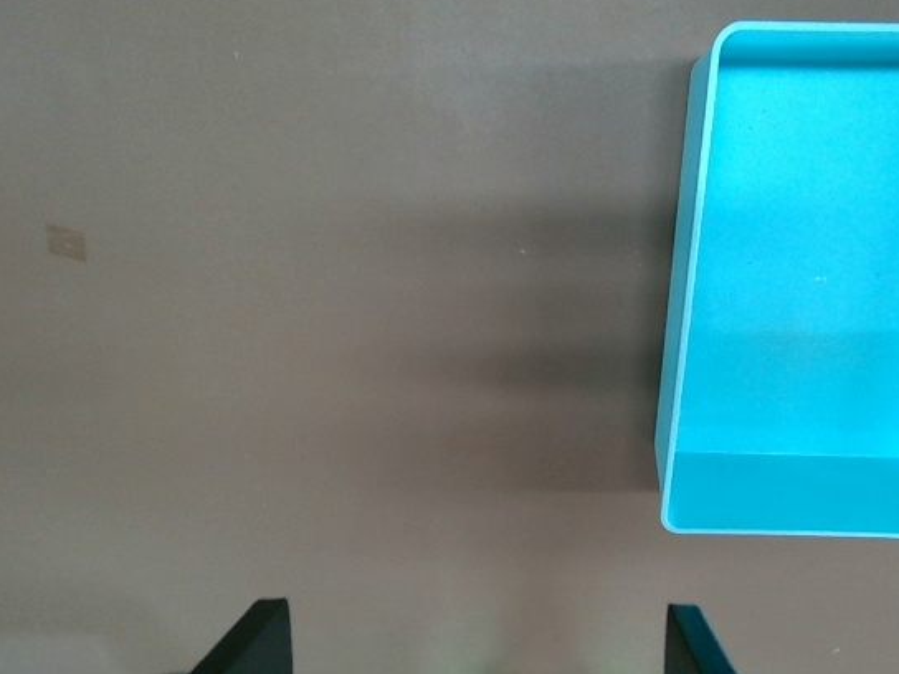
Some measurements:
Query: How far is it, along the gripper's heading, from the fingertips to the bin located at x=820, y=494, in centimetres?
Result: 31.5 cm
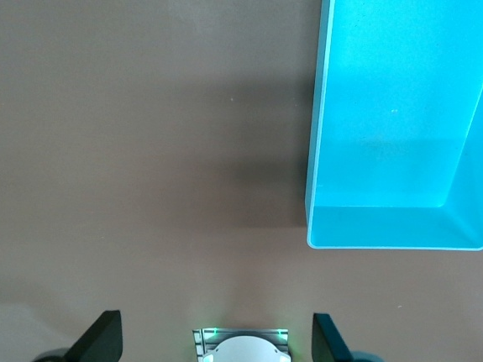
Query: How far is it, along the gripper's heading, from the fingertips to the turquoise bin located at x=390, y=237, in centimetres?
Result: 28.1 cm
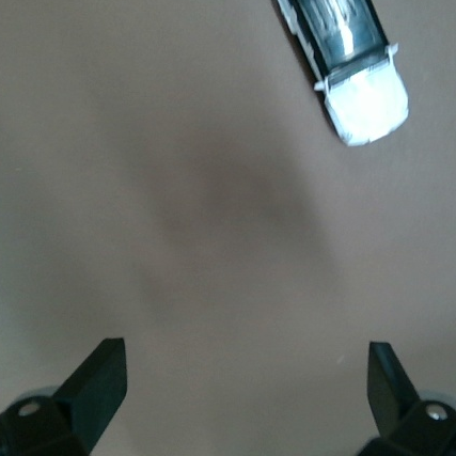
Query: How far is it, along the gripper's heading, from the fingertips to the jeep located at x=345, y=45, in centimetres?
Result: 11.1 cm
